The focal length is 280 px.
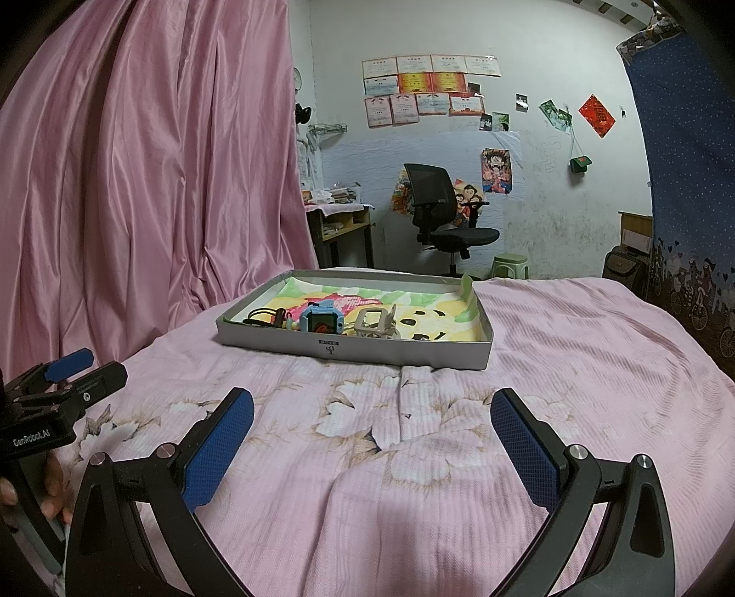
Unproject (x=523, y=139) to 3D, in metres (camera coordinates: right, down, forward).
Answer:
(1.194, -1.319, 1.658)

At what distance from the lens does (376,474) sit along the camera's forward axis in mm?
152

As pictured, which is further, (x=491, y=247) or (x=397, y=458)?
(x=491, y=247)

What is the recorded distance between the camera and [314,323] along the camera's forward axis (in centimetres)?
33.8

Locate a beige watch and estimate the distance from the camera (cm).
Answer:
(375, 321), 33.5 cm

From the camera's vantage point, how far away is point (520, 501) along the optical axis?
0.122 m

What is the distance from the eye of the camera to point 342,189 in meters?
1.725

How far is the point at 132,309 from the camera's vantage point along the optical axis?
1.314ft

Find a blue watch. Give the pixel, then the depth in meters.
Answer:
[322, 318], 0.339 meters

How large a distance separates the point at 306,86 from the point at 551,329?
238.2 centimetres

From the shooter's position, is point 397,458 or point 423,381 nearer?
point 397,458

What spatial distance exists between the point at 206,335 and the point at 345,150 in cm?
208.9

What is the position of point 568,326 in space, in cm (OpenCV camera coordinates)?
(29.2, 2.5, 33.8)

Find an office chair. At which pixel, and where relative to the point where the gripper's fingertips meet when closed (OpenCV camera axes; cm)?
[441,216], offset (47.8, -66.3, 164.9)

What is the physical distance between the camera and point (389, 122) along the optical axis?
184.2 centimetres

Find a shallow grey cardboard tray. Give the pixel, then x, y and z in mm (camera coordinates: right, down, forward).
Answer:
(348, 352), at (-22, 46, 303)

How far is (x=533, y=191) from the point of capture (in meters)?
1.785

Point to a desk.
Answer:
(340, 225)

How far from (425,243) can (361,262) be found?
0.659 meters

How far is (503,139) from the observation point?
5.577 ft

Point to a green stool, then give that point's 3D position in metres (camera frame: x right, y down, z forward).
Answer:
[509, 263], at (0.990, -0.324, 1.806)

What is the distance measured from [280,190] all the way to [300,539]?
1.167m

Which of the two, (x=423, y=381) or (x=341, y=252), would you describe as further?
(x=341, y=252)
